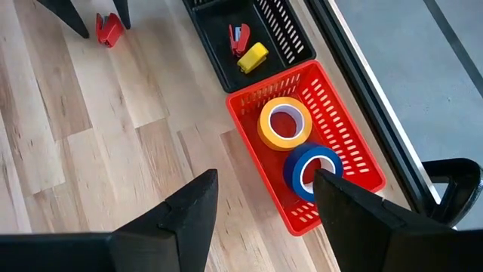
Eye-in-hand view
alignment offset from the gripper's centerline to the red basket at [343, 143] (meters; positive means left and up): -0.10, -0.05
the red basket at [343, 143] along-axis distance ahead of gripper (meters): 0.16
